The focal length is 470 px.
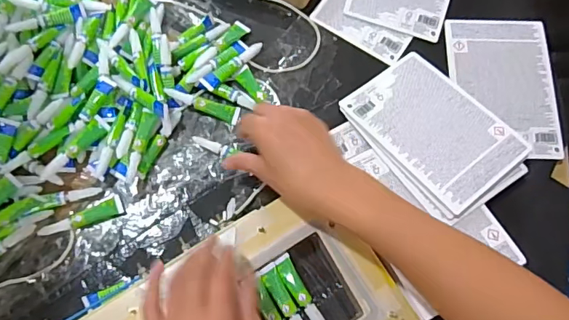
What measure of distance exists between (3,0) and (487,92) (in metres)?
0.545

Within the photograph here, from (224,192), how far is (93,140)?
14.2 cm

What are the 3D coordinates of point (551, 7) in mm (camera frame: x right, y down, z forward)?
(763, -436, 1348)

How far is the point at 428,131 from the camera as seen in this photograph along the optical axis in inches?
19.36

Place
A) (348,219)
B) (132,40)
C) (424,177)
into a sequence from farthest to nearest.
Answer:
(132,40), (424,177), (348,219)

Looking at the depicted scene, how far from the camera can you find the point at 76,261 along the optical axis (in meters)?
0.468

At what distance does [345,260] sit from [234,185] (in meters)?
0.140

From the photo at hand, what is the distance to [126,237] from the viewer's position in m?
0.478

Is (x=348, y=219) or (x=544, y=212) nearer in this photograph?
(x=348, y=219)

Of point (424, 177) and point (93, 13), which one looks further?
point (93, 13)

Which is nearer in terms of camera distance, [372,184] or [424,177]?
[372,184]

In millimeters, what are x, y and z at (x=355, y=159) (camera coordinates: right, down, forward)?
(75, 0, 495)

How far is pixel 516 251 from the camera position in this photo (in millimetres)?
443

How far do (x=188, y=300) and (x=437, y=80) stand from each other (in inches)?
13.90

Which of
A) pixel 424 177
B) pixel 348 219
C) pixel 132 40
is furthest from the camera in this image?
pixel 132 40

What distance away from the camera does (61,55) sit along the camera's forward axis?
50.2 cm

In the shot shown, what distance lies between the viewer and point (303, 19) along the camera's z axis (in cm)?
55.1

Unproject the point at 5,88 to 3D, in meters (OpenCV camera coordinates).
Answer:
(-0.285, -0.073, 0.480)

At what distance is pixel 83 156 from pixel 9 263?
127 mm

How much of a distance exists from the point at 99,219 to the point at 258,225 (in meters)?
0.165

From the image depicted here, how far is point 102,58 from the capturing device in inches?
19.87

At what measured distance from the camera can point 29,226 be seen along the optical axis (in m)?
0.467

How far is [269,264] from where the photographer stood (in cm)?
43.8
